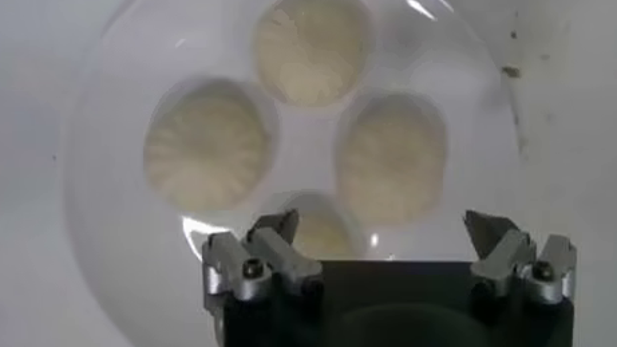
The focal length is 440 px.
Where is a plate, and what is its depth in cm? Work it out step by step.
Location: (177, 40)
Opposite edges: (66, 210), (485, 49)
Size in the image = sqrt((485 - 66)^2 + (210 - 49)^2) = 449 px
True size: about 30.4 cm
Depth = focal length * true size / size in the image = 440 * 30.4 / 449 = 29.8 cm
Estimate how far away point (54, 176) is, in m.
0.289
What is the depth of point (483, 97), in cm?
31.0
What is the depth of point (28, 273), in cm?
28.7
